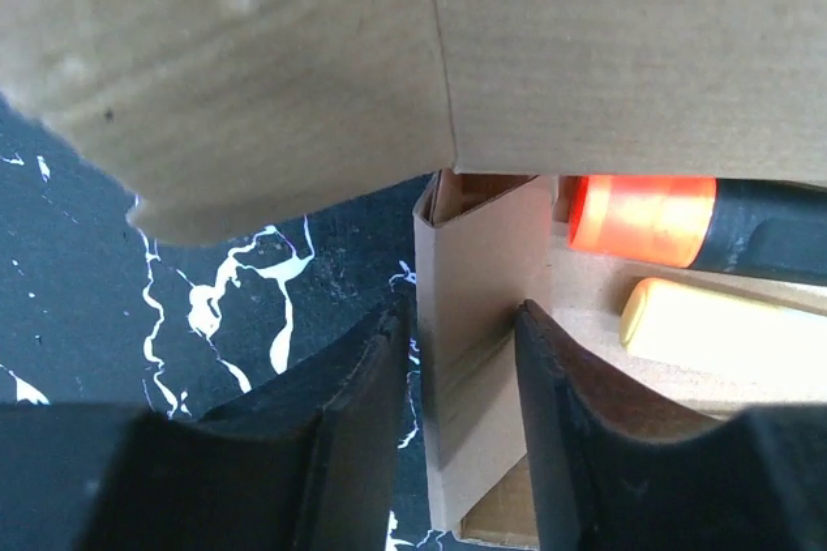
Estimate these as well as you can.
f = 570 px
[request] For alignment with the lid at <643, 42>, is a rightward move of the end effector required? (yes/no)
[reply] Yes
